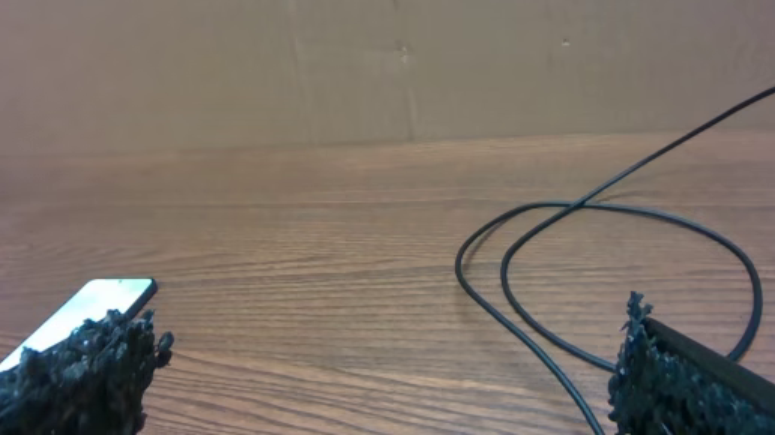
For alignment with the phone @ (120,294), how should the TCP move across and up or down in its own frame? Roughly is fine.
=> 0.24 m left, then 0.21 m down
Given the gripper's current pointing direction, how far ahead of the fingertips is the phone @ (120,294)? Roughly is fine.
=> about 0.27 m
